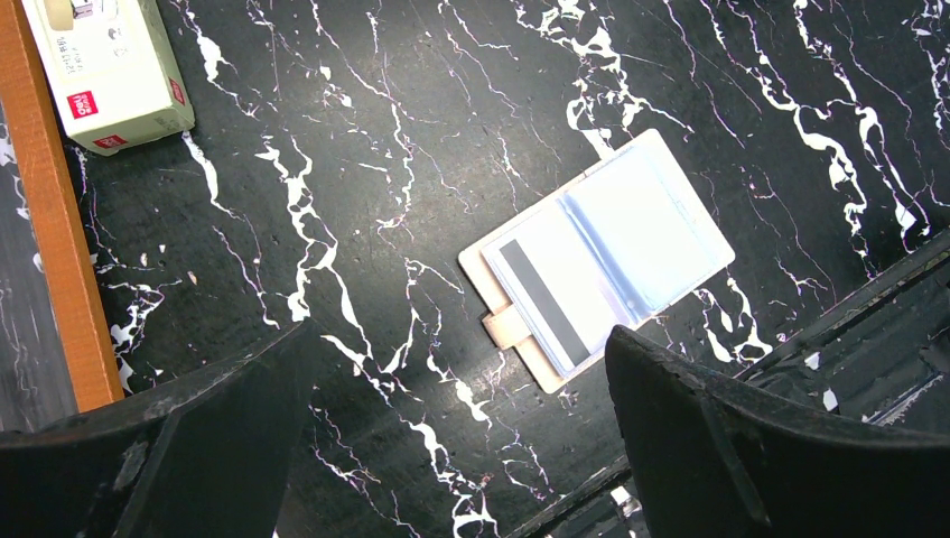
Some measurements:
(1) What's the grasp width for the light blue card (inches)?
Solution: 3.9
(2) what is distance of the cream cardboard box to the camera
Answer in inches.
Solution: 9.7
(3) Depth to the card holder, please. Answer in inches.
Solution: 11.8
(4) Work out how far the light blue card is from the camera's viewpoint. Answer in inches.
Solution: 12.3
